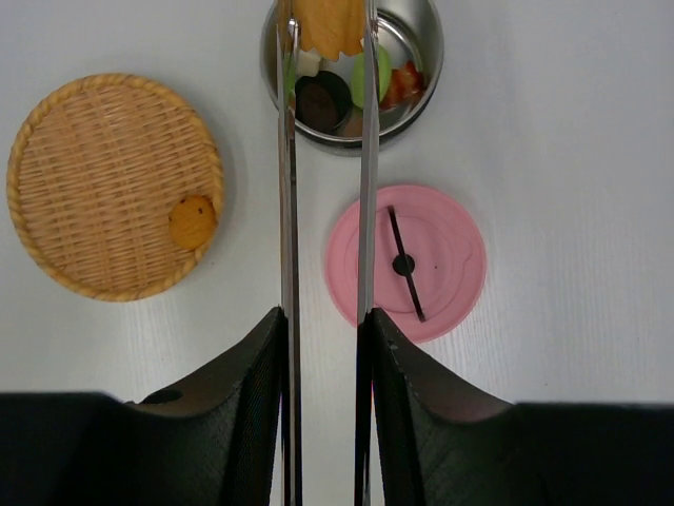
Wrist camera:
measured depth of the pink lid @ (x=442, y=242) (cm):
31.4
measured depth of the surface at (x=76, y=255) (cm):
33.3
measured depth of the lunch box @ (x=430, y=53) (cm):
29.2
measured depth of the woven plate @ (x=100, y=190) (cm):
33.5
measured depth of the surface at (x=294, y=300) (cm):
33.4
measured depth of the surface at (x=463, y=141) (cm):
32.2
